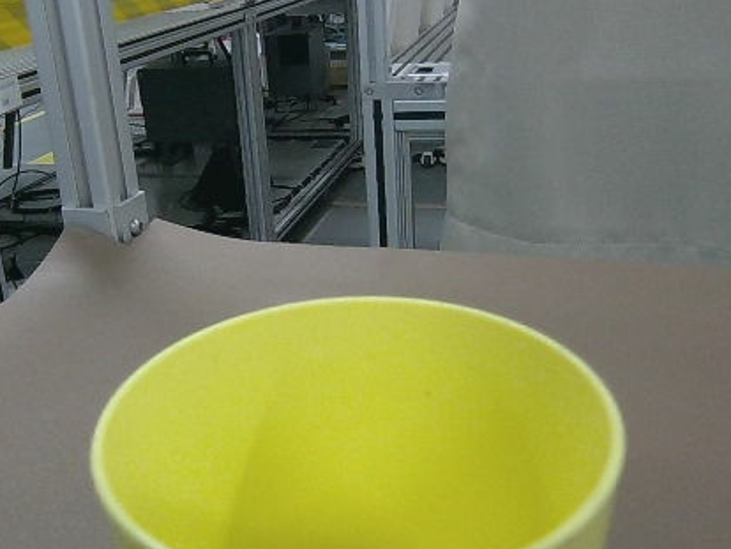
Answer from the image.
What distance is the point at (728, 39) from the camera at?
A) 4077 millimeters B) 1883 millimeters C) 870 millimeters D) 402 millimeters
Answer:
C
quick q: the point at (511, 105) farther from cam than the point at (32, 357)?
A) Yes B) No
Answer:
A
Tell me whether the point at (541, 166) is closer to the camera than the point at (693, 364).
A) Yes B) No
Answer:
B
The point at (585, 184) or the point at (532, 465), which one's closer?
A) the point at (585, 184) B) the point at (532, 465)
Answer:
B
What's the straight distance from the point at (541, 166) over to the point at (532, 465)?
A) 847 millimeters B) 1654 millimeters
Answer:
A
